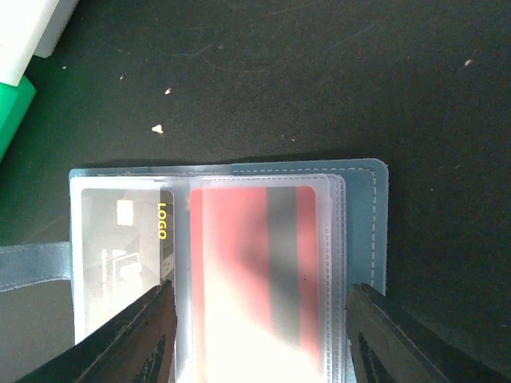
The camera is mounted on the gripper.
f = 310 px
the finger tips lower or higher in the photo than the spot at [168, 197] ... lower
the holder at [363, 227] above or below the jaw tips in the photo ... above
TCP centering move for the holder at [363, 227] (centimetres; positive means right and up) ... (+3.3, +1.7)
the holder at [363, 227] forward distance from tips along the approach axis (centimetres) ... 1.5
